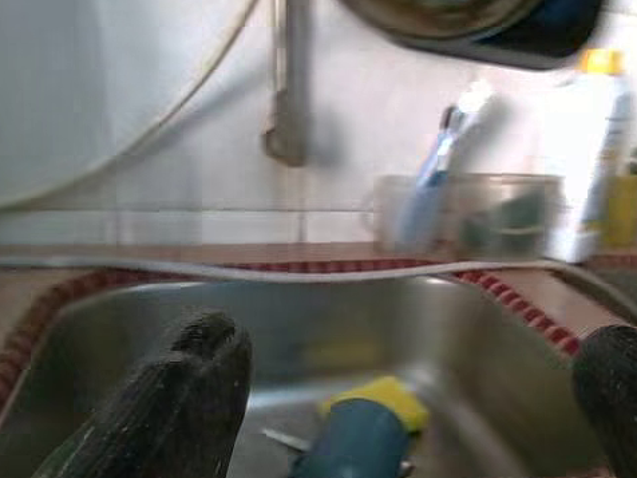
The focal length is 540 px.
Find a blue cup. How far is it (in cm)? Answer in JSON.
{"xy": [348, 473], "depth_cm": 41.8}
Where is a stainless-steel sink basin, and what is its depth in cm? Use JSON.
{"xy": [509, 422], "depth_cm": 50.6}
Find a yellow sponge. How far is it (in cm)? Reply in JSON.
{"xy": [387, 391], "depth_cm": 57.9}
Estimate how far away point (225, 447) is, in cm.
9.1
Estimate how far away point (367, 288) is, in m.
0.561
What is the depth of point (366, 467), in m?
0.425
